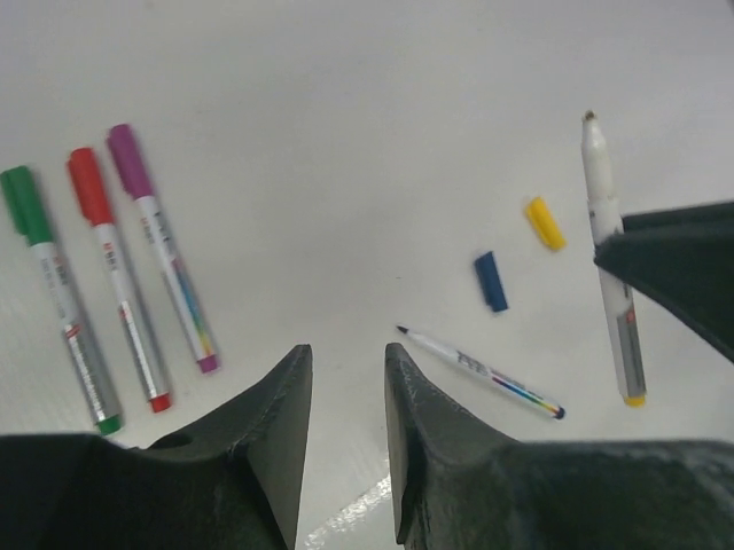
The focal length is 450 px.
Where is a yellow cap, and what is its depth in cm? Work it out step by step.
Pixel: (536, 211)
Edges: (531, 201), (558, 249)
Size in the image = √((558 − 531)² + (249 − 201)²) = 55 px
Actual size ≈ 4.1 cm
Distance from the camera = focal length × actual size ÷ size in the image = 450 × 4.1 ÷ 55 = 33.5 cm
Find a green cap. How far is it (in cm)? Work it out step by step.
Pixel: (24, 203)
Edges: (11, 168), (38, 243)
Size in the image = √((38 − 11)² + (243 − 168)²) = 80 px
Actual size ≈ 3.9 cm
Distance from the camera = focal length × actual size ÷ size in the image = 450 × 3.9 ÷ 80 = 21.9 cm
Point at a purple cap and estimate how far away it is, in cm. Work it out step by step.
Pixel: (120, 140)
Edges: (115, 126), (140, 197)
Size in the image = √((140 − 115)² + (197 − 126)²) = 75 px
Actual size ≈ 4.1 cm
Distance from the camera = focal length × actual size ÷ size in the image = 450 × 4.1 ÷ 75 = 24.6 cm
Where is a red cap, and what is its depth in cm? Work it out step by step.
Pixel: (83, 166)
Edges: (77, 149), (99, 223)
Size in the image = √((99 − 77)² + (223 − 149)²) = 77 px
Actual size ≈ 4.1 cm
Distance from the camera = focal length × actual size ÷ size in the image = 450 × 4.1 ÷ 77 = 24.0 cm
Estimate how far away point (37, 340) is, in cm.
21.5
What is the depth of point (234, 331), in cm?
24.8
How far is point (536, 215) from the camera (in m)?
0.33
